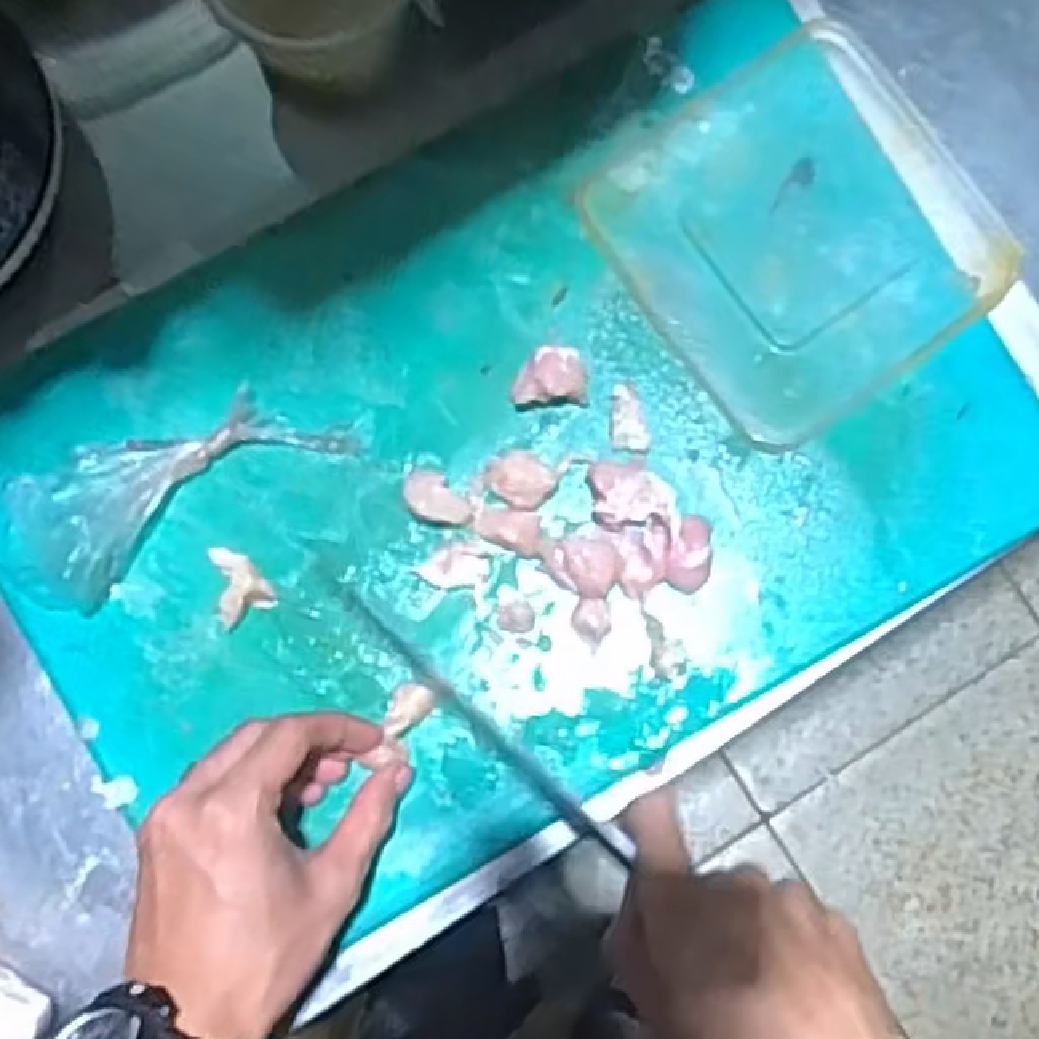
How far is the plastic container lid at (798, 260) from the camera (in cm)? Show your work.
Endpoints: (697, 98), (905, 376)
True size: about 16.2 cm
Size in the image = sqrt((905 - 697)^2 + (376 - 98)^2) = 347 px
Focal length: about 1170 px
Depth = focal length * true size / size in the image = 1170 * 16.2 / 347 = 54.6 cm
